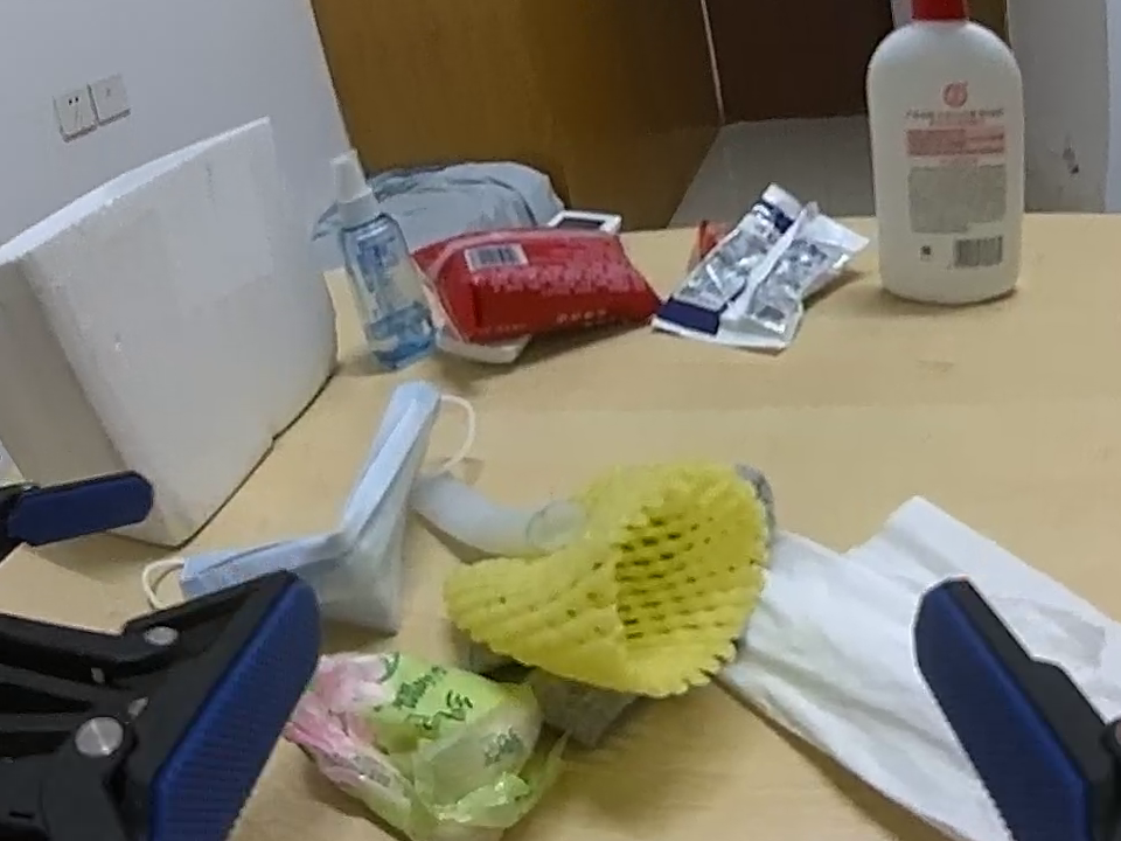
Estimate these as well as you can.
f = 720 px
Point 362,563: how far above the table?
~35 mm.
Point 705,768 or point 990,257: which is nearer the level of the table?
Point 705,768.
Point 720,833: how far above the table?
~0 mm.
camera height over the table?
~181 mm.
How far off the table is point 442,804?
~22 mm.
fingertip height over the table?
~84 mm.
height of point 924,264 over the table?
~25 mm.
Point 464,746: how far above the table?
~32 mm.
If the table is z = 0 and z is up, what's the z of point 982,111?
~105 mm.
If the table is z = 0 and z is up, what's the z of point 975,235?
~41 mm.
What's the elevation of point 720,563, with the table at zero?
~64 mm.
